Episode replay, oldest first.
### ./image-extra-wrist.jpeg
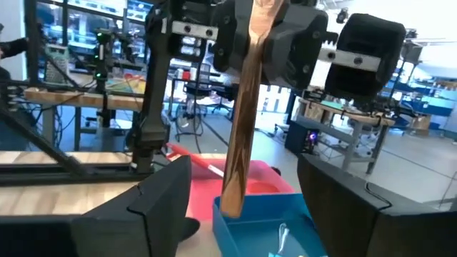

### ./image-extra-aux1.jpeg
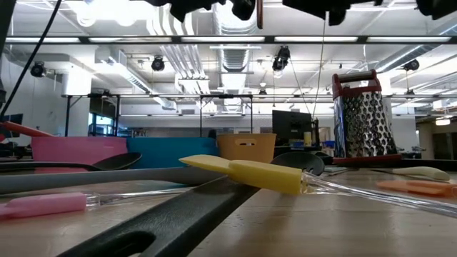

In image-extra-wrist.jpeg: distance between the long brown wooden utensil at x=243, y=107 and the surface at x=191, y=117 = 3.69 m
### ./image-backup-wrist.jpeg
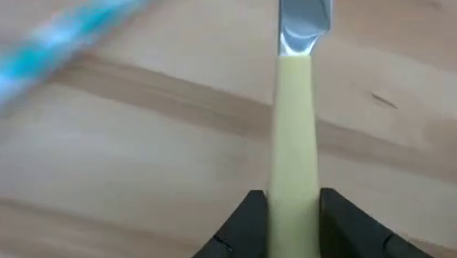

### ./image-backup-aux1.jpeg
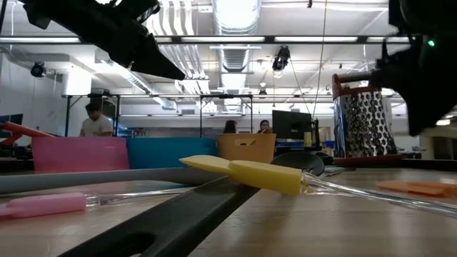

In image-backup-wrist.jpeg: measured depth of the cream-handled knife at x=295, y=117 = 0.10 m
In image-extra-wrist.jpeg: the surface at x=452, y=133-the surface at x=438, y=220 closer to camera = the surface at x=438, y=220
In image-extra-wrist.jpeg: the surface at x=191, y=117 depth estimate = 3.78 m
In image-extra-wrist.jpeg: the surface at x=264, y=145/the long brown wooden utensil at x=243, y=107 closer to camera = the long brown wooden utensil at x=243, y=107
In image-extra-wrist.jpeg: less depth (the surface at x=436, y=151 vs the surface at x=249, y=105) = the surface at x=249, y=105
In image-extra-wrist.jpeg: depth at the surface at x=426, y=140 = 5.12 m
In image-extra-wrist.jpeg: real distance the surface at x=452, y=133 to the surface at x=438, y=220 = 6.60 m
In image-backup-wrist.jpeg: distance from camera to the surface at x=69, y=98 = 0.18 m
